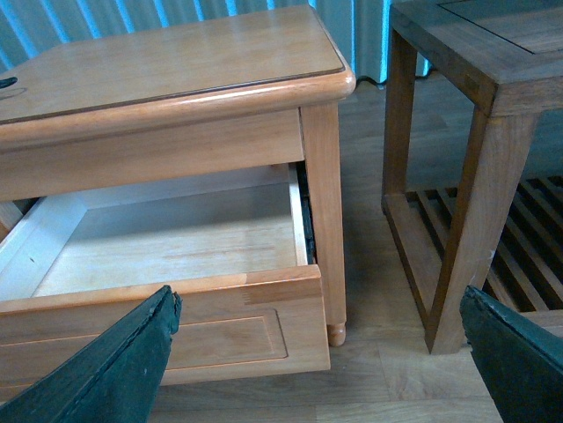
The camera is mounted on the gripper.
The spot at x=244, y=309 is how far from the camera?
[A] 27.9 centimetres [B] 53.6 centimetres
A
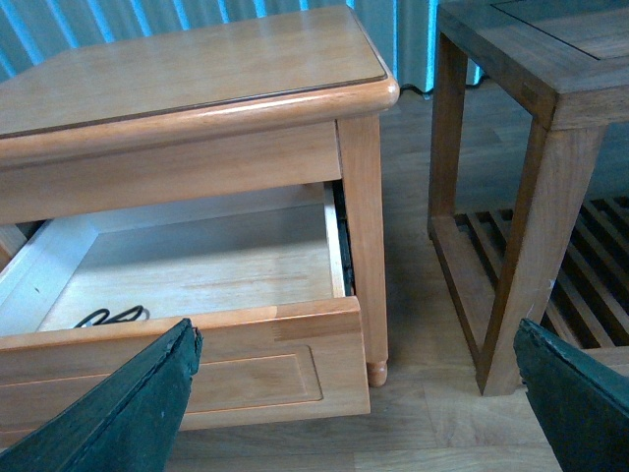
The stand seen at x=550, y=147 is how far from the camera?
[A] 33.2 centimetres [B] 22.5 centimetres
A
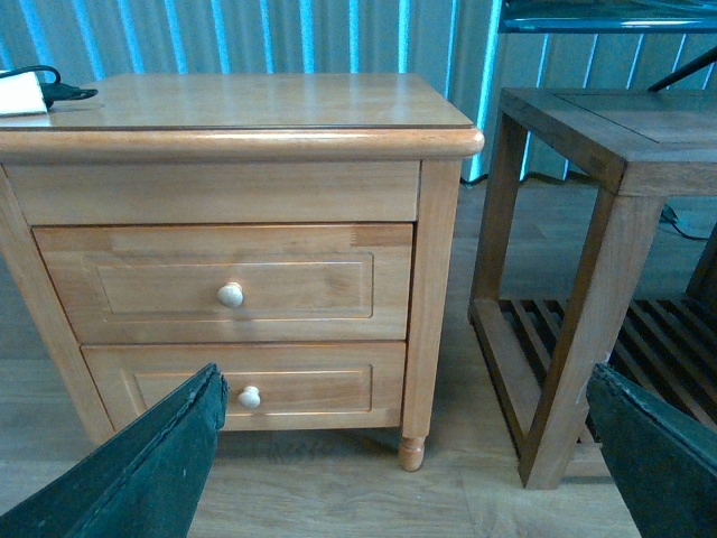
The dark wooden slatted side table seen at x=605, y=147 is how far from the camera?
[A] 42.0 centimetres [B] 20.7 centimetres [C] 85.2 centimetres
A
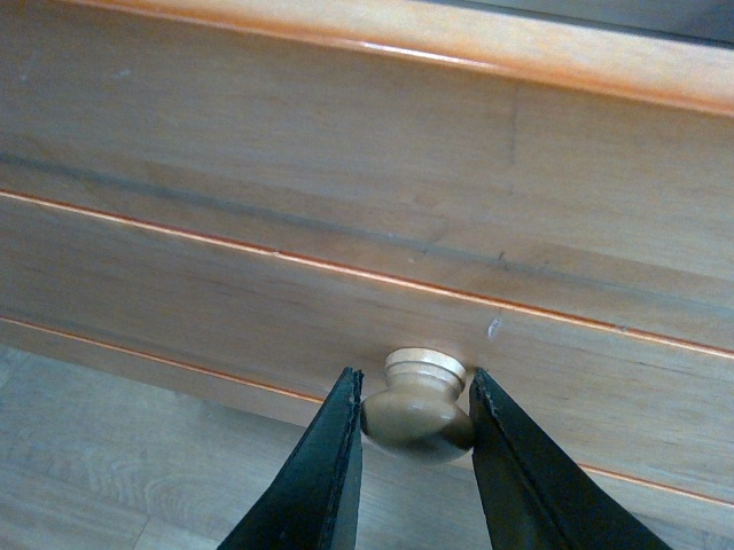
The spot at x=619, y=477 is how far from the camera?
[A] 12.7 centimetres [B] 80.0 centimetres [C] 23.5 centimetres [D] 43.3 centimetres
A
